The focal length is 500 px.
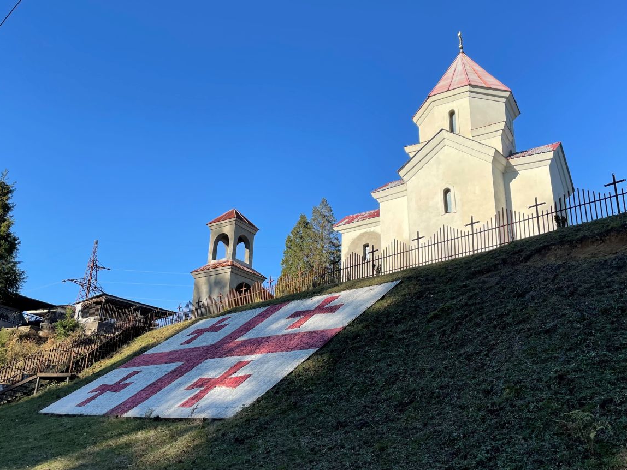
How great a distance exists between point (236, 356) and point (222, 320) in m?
7.10

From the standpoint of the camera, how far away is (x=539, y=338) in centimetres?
874

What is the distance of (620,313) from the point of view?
28.3 feet

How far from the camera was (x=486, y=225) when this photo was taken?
2110 cm

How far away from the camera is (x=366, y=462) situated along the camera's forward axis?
21.9 feet

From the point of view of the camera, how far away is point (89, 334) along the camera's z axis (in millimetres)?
31092

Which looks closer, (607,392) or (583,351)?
(607,392)

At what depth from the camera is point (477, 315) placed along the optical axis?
435 inches

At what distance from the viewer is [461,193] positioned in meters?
23.2

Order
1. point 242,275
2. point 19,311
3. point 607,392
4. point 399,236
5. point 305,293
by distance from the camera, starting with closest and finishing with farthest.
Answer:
point 607,392 → point 305,293 → point 399,236 → point 242,275 → point 19,311

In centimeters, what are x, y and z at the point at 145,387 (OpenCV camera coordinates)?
(-529, 480, 1585)

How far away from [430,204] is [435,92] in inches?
290

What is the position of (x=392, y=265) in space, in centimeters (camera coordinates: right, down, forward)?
(357, 136, 2271)

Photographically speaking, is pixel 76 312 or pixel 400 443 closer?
pixel 400 443

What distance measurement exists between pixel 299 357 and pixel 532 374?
6.51 meters

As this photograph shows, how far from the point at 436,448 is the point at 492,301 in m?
5.79

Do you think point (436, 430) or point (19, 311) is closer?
point (436, 430)

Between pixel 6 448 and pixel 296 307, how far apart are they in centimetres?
982

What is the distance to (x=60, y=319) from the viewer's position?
37.7 m

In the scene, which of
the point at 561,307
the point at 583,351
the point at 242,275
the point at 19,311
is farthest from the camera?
the point at 19,311

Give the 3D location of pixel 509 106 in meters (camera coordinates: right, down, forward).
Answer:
(10.74, -7.04, 27.43)

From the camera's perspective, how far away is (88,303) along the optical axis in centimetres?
3543

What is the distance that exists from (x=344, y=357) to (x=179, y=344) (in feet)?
35.7
